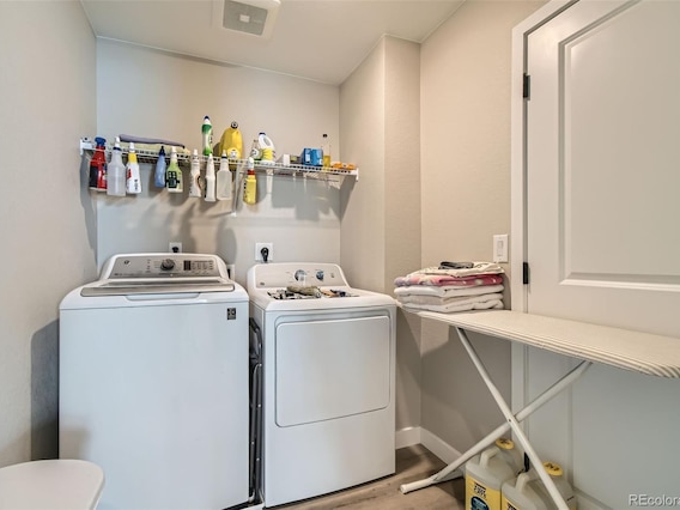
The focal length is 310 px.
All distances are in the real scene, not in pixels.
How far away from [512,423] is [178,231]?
1.97 m

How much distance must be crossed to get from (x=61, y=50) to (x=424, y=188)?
1919 mm

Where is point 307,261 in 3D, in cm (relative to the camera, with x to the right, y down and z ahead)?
(-25, 5, 226)

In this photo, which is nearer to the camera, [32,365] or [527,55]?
[32,365]

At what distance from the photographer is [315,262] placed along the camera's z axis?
220 centimetres

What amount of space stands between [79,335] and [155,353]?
266 mm

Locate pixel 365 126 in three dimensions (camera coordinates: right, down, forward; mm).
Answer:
(164, -855, 2048)

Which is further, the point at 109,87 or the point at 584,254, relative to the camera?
the point at 109,87

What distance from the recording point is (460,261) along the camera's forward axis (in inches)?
65.5

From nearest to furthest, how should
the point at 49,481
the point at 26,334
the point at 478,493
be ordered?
1. the point at 49,481
2. the point at 26,334
3. the point at 478,493

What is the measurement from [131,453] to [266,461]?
1.78 feet

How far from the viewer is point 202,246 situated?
195 cm

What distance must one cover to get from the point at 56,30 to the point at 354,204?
171 cm

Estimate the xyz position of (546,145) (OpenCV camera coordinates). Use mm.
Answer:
(823, -439, 1277)

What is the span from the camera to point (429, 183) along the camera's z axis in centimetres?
187

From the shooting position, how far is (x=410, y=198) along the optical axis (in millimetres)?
1909

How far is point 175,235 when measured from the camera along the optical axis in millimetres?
1889

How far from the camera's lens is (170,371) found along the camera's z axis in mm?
1198

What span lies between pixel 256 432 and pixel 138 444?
489 millimetres

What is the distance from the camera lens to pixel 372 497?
1.46m

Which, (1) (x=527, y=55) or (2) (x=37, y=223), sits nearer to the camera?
(2) (x=37, y=223)

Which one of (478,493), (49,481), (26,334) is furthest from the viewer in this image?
(478,493)

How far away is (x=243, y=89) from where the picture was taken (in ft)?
6.86
